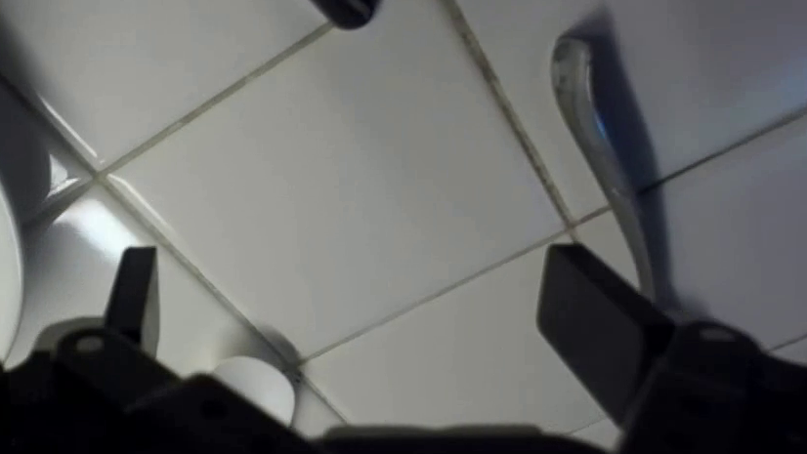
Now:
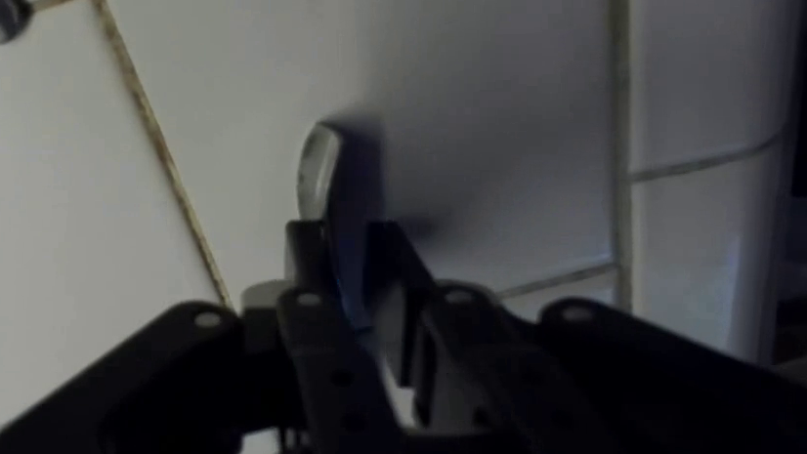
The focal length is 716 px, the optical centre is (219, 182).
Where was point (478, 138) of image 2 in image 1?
out of view
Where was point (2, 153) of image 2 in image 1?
[364, 110]
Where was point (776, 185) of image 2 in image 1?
out of view
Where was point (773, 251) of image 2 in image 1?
out of view
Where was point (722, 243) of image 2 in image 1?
out of view
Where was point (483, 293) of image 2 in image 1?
on the gripper
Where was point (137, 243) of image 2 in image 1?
[473, 152]
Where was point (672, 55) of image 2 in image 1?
out of view
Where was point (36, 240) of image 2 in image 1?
[394, 170]
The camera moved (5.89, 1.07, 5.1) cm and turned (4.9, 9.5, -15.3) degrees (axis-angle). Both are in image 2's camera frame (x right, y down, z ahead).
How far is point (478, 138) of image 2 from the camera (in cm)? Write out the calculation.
In image 1: out of view, so can't triangulate
Depth ≈ 16.6 cm
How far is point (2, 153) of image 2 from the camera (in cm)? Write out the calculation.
In image 1: (364, 110)
Lens distortion: small
Corrected for the turn = (364, 110) rotated by (-4.9, -9.5, 15.3) degrees = (250, 196)
Disparity in x = 250 - 2 = 248 px
Pixels from centre = 250 - 219 = 31 px
Depth = (focal length × move right - pixels from centre × move ahead) / disparity = (716 × 5.89 - 31 × 5.1) / 248 = (4217.24 - 158.1) / 248 = 4059.14 / 248 = 16.4 cm
